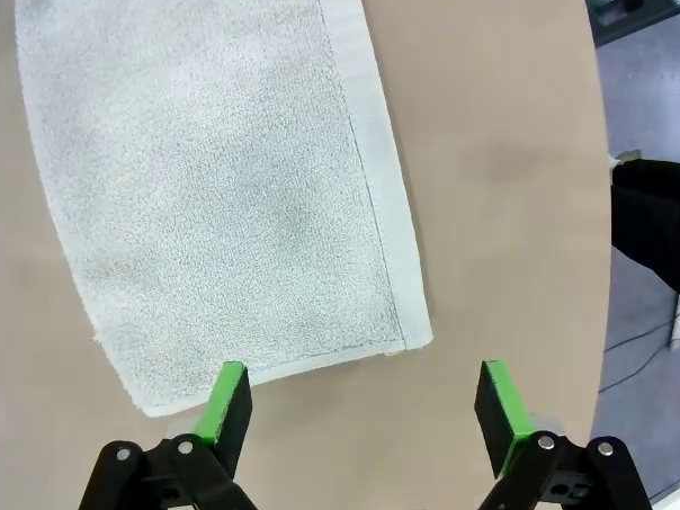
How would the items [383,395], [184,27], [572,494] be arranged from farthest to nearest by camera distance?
1. [383,395]
2. [184,27]
3. [572,494]

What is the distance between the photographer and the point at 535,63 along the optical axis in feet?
0.578

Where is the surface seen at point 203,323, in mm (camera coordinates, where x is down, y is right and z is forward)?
(35, -71, 201)

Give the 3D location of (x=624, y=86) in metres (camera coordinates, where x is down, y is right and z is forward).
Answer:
(-0.538, 0.884, 0.983)

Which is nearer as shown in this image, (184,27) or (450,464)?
(184,27)

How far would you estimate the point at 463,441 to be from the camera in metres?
0.236

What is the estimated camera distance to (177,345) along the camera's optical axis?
203 millimetres

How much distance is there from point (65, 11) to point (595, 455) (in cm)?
28.2

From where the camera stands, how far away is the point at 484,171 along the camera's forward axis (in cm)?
19.0

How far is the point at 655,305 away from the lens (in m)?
1.211

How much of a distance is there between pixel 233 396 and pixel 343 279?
9.6 centimetres

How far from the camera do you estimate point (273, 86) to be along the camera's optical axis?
173mm

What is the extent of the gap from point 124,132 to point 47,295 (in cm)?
10.5

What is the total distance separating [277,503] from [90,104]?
0.877ft

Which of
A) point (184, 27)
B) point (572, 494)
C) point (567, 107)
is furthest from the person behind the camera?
point (567, 107)

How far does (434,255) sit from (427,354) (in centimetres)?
5.6

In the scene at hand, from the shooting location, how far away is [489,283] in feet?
0.677

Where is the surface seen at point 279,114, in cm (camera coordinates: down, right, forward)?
(-6.4, -2.7, 17.7)

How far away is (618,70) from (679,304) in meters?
0.952

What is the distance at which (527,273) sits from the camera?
20.7 centimetres

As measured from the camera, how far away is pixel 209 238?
0.190 meters

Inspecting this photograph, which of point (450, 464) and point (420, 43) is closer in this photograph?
point (420, 43)
